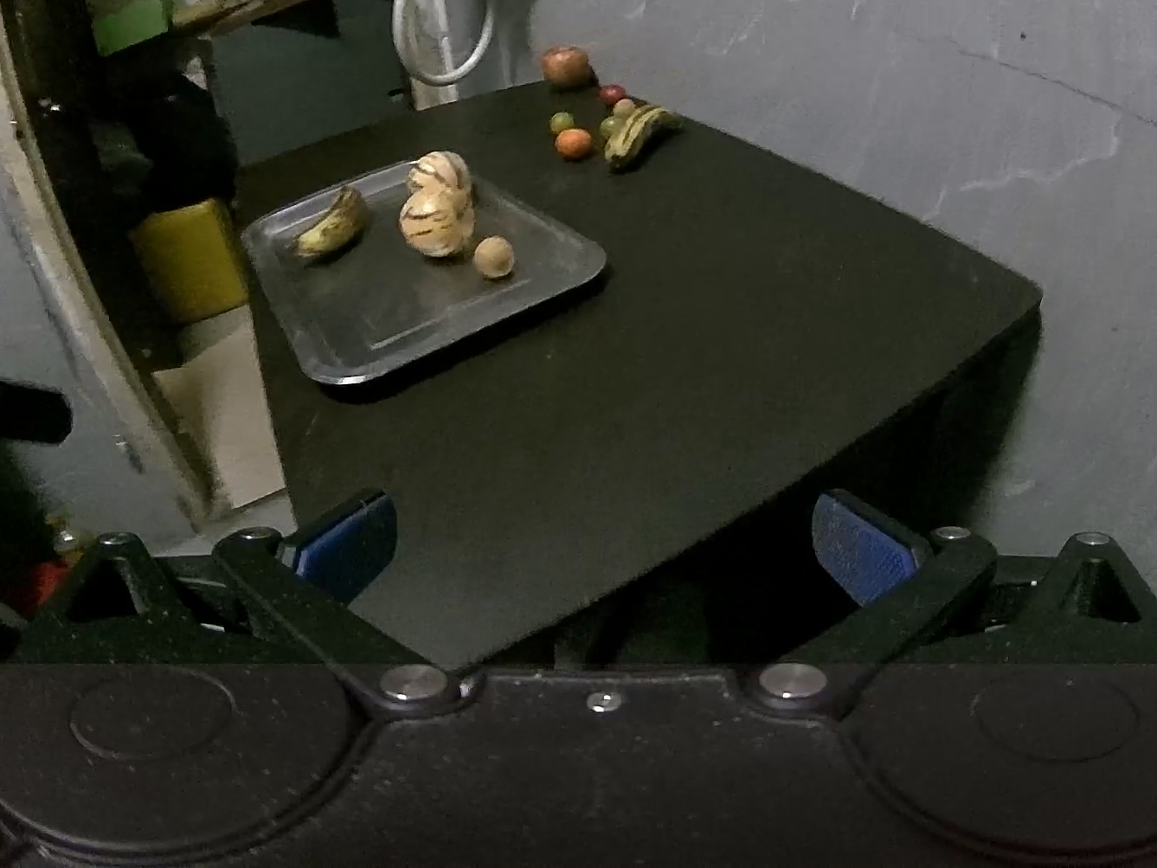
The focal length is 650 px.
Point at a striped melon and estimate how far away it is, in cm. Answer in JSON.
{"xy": [435, 221], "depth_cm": 43.3}
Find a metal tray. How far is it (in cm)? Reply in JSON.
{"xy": [369, 311], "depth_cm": 40.2}
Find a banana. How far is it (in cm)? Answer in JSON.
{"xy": [344, 221], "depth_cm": 46.9}
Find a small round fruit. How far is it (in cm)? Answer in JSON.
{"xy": [493, 256], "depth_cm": 41.3}
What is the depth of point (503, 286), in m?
0.416
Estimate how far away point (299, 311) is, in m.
0.396
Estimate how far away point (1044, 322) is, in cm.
39.8
